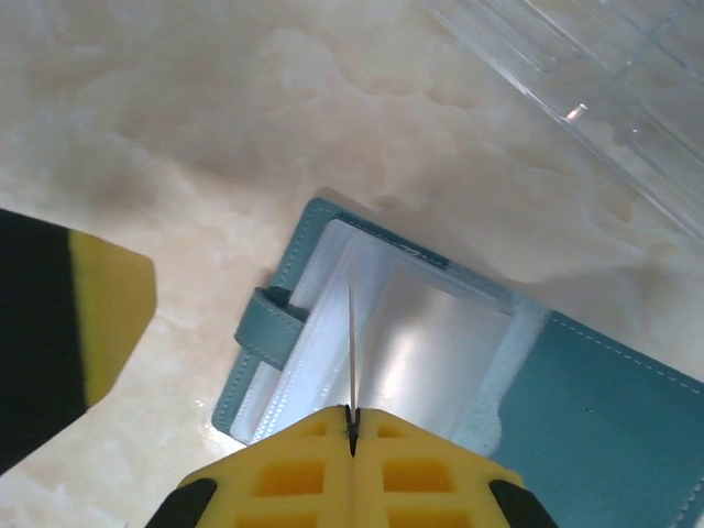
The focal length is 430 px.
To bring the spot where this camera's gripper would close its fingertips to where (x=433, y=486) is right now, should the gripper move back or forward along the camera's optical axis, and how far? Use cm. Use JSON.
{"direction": "back", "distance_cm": 2.2}

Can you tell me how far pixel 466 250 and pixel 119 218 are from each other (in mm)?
144

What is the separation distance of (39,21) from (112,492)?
207mm

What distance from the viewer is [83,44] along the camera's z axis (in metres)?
0.181

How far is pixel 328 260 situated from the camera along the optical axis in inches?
6.19

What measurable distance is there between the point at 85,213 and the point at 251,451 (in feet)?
0.522

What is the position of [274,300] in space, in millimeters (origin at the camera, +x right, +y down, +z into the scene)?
(-30, 12, 165)

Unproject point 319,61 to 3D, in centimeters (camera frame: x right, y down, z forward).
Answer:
(-1.3, -8.1, 16.8)

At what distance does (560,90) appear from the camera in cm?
15.7

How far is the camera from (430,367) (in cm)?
15.6

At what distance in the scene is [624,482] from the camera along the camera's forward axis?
0.477 feet

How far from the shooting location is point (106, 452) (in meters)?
0.189

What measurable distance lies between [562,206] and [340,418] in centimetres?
12.2

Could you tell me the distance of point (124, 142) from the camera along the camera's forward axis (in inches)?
7.11

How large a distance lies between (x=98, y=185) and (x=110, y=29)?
65mm

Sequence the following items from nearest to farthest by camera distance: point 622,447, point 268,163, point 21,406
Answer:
point 21,406 < point 622,447 < point 268,163

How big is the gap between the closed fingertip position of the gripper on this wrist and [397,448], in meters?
0.023

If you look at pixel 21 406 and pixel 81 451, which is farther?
pixel 81 451

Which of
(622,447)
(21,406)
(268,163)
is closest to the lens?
(21,406)

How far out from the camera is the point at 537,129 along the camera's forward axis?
15.9 cm

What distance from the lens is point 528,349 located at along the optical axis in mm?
152

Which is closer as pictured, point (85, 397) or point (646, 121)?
point (85, 397)

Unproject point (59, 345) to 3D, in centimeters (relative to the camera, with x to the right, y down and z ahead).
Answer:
(-5.4, 1.4, 7.8)

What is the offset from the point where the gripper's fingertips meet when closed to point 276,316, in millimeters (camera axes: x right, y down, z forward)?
(-28, -18, 67)

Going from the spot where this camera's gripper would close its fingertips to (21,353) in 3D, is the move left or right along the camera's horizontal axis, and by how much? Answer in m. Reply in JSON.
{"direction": "left", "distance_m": 0.057}
